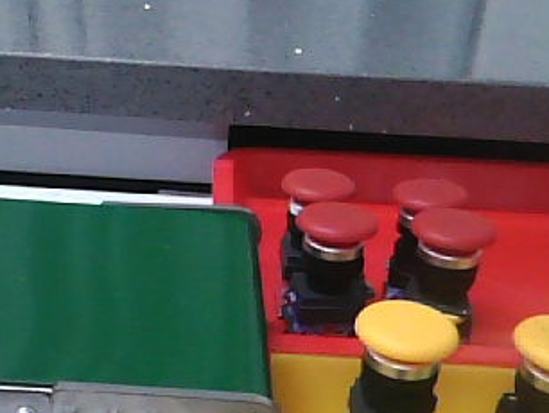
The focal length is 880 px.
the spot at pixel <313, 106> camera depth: 23.2in
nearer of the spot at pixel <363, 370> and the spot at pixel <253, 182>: the spot at pixel <363, 370>
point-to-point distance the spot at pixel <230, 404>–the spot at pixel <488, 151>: 15.0in
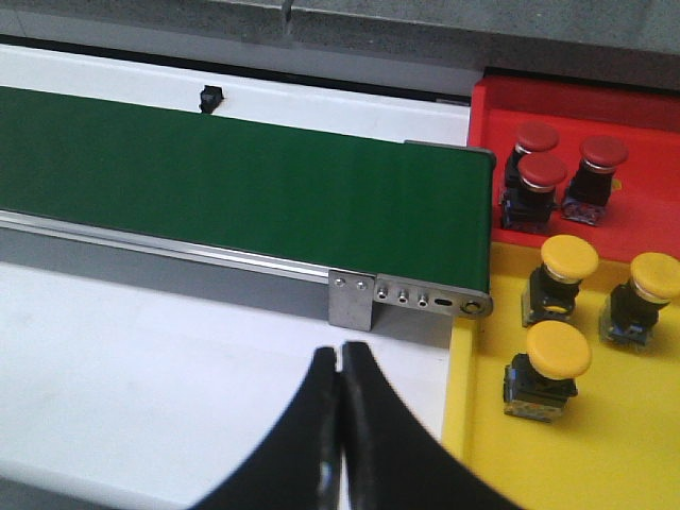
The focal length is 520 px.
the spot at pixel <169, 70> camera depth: 26.0in
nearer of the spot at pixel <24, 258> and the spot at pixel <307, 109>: the spot at pixel <24, 258>
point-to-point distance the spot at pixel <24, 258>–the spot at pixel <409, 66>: 17.3in
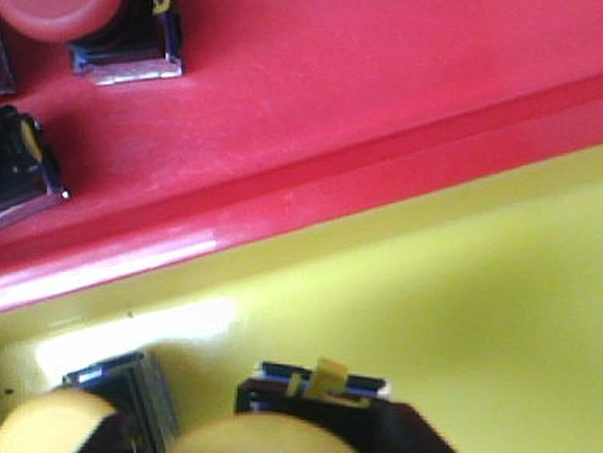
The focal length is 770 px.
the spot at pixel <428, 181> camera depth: 9.5in
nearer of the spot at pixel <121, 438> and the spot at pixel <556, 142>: the spot at pixel <121, 438>
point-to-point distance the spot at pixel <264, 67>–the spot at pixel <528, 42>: 3.6in
